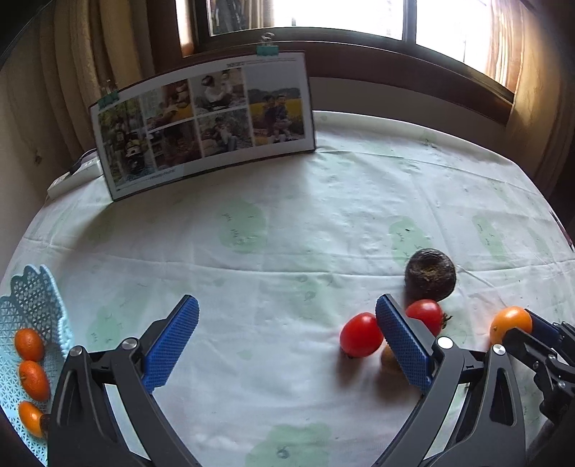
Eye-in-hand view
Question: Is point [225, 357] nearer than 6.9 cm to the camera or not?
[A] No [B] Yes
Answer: A

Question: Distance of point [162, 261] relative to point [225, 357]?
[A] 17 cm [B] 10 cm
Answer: B

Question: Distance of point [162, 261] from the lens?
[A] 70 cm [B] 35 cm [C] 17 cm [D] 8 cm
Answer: C

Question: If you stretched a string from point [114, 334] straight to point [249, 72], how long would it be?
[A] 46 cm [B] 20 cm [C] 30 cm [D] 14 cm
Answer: C

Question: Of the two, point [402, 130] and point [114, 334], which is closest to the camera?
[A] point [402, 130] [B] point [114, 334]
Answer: B

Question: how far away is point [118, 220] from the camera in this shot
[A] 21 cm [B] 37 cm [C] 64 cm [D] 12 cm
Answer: A

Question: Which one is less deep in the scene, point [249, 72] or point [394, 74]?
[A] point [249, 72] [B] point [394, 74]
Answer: A

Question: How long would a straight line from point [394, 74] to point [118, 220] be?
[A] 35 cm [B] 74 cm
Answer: B

